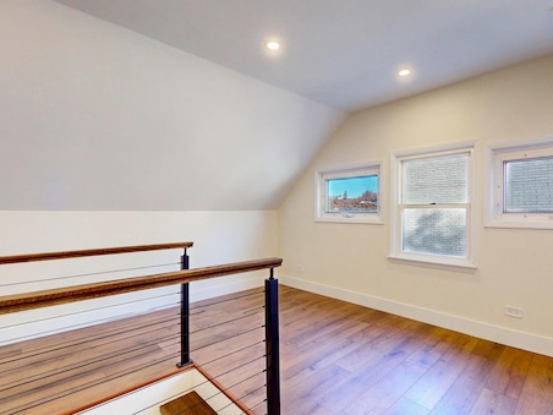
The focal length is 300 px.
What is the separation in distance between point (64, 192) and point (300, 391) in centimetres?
276

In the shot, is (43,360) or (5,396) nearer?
(5,396)

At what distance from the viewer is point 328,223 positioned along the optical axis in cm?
412

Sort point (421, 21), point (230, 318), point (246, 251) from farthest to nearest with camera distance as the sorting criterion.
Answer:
point (246, 251)
point (230, 318)
point (421, 21)

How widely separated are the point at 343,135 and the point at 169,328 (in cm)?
307

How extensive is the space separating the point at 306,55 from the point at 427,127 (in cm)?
154

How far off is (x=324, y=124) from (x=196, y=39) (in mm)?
1938

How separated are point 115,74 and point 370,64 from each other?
2.04 metres

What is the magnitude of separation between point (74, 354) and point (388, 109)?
3.92 m

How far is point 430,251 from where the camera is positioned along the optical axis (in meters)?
3.08

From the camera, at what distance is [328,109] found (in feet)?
11.9

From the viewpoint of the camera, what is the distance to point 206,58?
2566 millimetres

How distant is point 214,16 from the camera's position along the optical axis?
2036 mm

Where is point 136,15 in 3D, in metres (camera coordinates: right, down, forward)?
(-0.90, -1.26, 2.08)

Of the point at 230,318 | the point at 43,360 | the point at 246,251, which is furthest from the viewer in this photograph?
the point at 246,251

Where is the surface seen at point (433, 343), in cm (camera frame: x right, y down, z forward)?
(145, 125, 255)

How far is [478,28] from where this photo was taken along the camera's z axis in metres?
1.96

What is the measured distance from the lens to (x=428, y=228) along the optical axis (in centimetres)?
309

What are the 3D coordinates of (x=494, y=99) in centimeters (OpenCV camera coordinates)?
(203, -100, 255)

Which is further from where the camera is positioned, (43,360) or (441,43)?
(43,360)

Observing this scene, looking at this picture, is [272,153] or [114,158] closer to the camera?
[114,158]

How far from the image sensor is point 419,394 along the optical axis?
1891mm

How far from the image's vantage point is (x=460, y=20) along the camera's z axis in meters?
1.89
